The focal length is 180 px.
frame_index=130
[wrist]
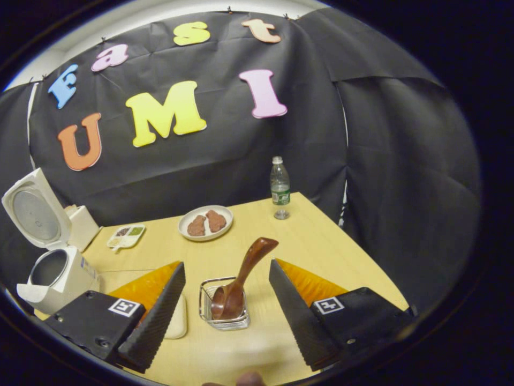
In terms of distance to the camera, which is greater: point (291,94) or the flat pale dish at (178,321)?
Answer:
point (291,94)
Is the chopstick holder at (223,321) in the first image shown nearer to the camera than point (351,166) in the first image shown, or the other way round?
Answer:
chopstick holder at (223,321) in the first image shown
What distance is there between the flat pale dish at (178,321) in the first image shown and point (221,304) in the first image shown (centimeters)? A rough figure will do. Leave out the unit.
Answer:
12
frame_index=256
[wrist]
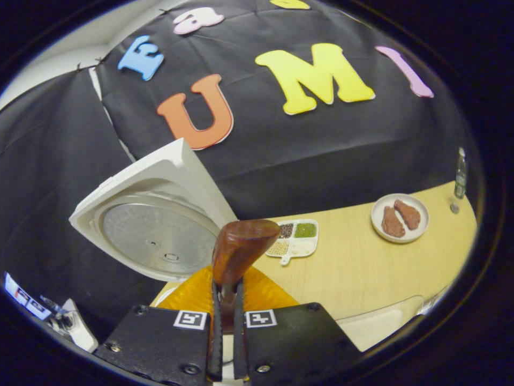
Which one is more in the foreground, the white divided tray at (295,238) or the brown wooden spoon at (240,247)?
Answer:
brown wooden spoon
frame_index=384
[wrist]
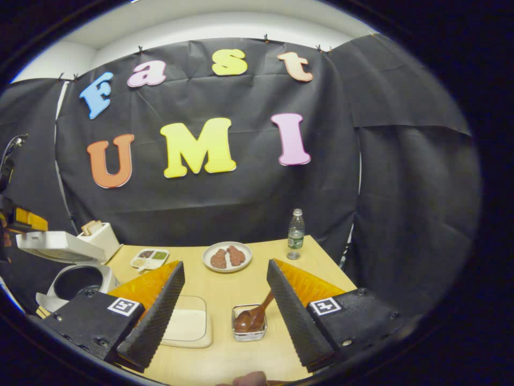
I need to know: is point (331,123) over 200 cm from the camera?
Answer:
No.
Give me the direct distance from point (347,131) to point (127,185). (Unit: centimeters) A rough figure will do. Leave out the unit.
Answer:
132
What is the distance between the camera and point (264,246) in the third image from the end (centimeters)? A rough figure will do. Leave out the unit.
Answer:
20
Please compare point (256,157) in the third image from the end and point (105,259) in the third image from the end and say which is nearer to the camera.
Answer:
point (105,259) in the third image from the end
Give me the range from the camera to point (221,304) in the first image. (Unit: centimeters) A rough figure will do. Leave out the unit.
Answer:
21
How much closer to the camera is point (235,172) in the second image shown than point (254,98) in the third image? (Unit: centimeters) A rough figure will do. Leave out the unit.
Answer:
15
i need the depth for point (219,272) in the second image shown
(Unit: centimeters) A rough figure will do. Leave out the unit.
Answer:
9
